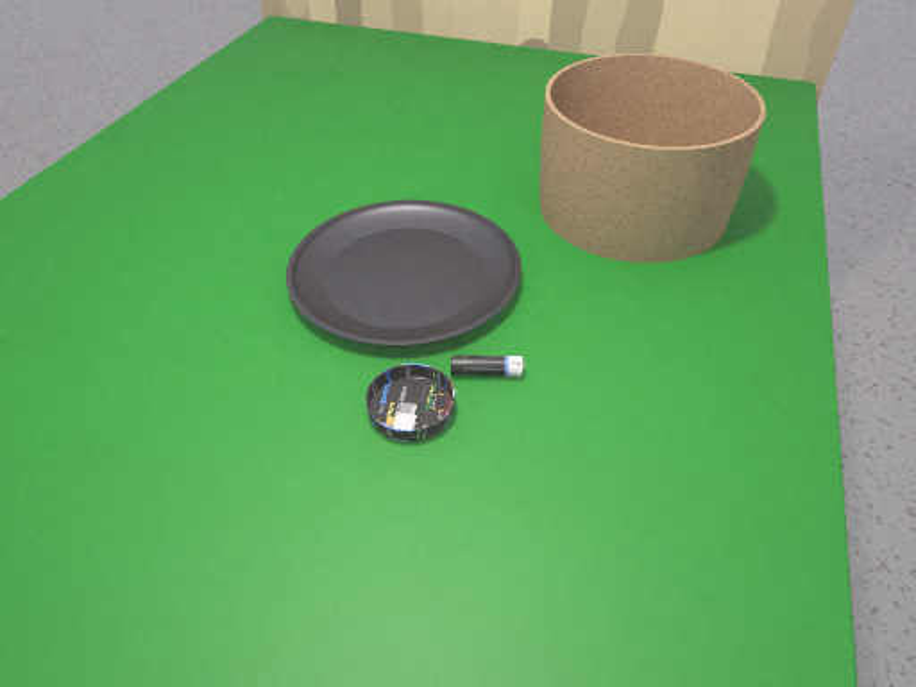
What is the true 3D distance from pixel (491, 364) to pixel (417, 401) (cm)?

6 centimeters

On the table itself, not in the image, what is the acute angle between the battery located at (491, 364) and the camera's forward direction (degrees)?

89°

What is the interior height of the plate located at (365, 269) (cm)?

1 centimeter

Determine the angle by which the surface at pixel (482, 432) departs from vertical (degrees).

90°

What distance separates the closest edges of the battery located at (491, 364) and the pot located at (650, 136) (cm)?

15 centimeters

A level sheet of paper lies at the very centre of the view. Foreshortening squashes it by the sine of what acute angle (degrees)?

44°

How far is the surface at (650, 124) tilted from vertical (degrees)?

2°

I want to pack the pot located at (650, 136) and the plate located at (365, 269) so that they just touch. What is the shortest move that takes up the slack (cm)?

5 centimeters

